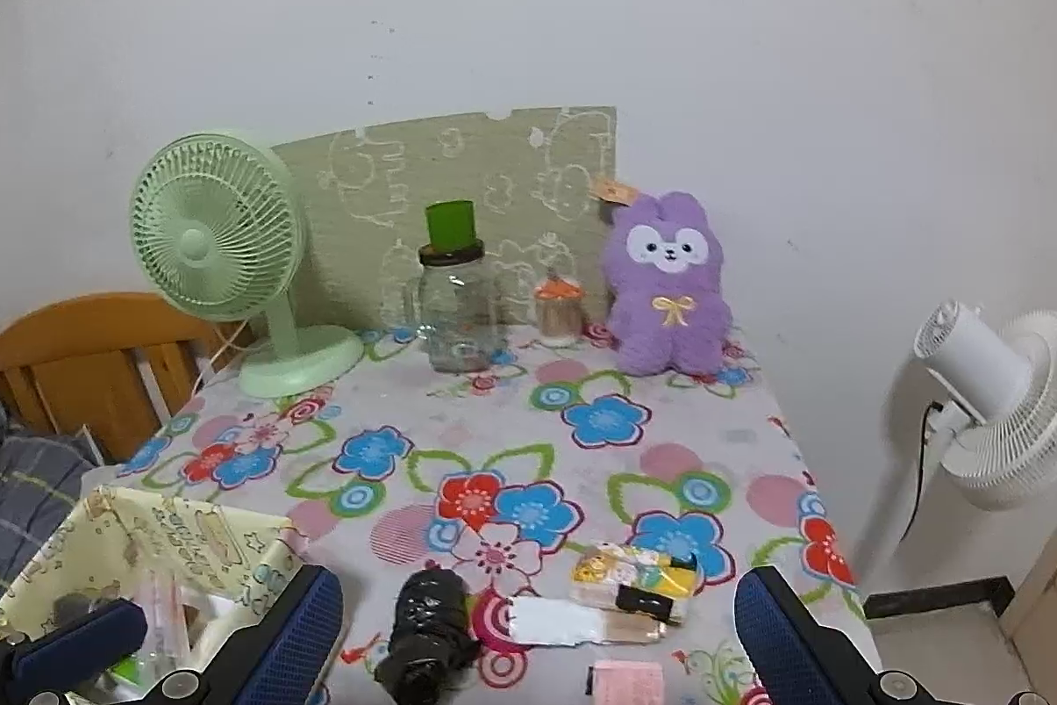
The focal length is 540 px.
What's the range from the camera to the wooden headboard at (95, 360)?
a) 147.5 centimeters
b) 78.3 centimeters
b) 78.3 centimeters

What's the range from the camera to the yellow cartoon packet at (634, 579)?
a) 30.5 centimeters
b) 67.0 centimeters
a) 30.5 centimeters

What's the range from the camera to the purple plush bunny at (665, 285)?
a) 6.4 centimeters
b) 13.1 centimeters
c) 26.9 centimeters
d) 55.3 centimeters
d) 55.3 centimeters

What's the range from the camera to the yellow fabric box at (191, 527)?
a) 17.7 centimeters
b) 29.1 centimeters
b) 29.1 centimeters

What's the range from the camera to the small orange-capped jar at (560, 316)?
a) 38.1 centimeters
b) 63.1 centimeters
b) 63.1 centimeters

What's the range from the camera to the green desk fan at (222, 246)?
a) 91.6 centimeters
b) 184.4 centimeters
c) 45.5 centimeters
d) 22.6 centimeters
c) 45.5 centimeters

